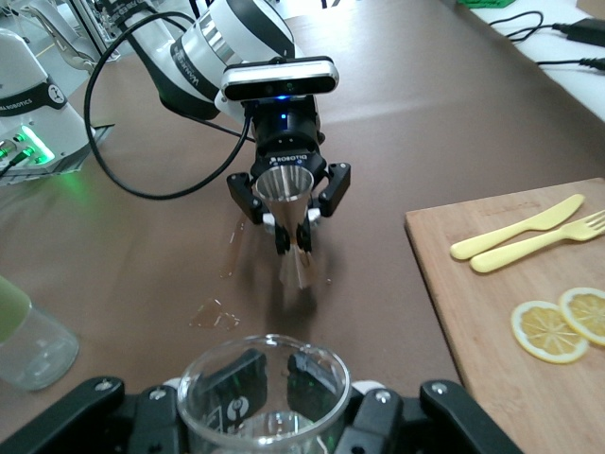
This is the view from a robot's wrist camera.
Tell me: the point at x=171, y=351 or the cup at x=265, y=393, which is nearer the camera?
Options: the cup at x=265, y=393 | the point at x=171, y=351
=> the cup at x=265, y=393
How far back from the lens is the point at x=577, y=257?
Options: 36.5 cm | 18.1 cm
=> 36.5 cm
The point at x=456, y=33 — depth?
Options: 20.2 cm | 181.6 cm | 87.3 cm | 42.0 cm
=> 87.3 cm
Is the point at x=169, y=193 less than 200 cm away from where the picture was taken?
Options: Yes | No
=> Yes
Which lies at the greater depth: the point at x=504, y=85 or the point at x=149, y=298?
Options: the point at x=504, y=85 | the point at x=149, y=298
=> the point at x=504, y=85
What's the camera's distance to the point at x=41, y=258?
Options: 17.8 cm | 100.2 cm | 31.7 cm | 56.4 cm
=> 56.4 cm
